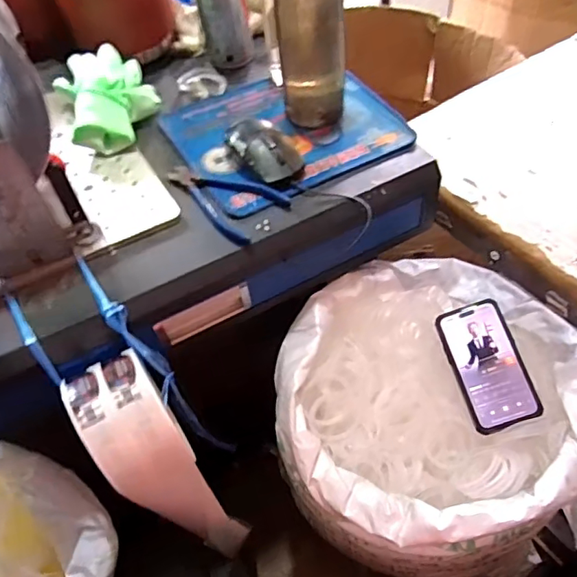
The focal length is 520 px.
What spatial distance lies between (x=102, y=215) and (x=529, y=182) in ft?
1.787

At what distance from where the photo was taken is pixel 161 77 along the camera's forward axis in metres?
0.789

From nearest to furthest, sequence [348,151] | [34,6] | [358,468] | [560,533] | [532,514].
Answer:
[532,514], [358,468], [348,151], [34,6], [560,533]

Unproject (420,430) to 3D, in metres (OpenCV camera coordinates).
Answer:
(0.173, 0.185, 0.631)

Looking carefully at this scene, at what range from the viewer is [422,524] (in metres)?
0.516

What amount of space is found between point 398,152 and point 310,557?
71.3 cm

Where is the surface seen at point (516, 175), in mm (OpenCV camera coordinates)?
(320, -151, 727)

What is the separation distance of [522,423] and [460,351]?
0.117 meters

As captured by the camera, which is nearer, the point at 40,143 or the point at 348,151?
the point at 40,143

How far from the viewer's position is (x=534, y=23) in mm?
1460

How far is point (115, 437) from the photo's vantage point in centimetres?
45.5

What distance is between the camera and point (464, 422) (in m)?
0.595

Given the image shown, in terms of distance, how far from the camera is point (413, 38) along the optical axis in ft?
4.828

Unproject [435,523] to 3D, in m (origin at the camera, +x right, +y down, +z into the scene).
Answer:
(0.161, 0.255, 0.511)

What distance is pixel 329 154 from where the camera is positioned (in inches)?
25.76

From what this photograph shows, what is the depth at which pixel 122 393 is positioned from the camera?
47.4 centimetres

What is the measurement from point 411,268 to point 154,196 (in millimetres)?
321

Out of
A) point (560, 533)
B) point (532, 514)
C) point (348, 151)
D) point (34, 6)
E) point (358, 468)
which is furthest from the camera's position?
point (560, 533)

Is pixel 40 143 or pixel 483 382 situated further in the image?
pixel 483 382

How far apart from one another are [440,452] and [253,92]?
0.521m

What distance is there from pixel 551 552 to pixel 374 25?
1352 millimetres

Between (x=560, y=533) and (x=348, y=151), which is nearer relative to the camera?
(x=348, y=151)

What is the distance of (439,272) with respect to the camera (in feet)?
2.236
